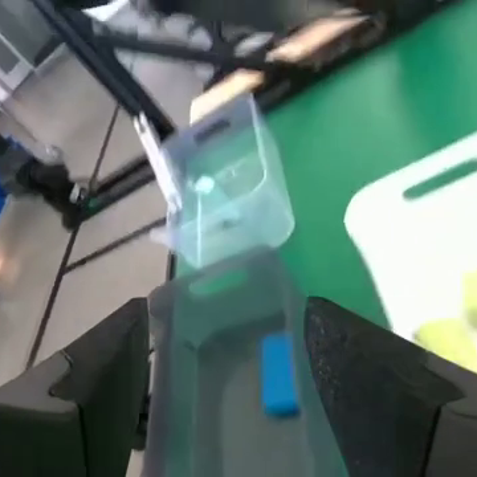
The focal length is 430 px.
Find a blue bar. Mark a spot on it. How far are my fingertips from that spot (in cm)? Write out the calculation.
Where the fingertips would meet: pixel (224, 316), depth: about 10.9 cm
Blue bar: pixel (278, 374), depth: about 34.8 cm
Ahead = object depth - fingertip depth = 34.8 - 10.9 = 23.9 cm
Right of the fingertips: about 6.7 cm
Down from the fingertips: about 8.7 cm
Distance = sqrt(ahead^2 + right^2 + down^2) = sqrt(23.9^2 + 6.7^2 + 8.7^2) = 26.3 cm
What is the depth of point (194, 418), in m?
0.376
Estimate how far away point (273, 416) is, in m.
0.339
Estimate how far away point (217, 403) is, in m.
0.376
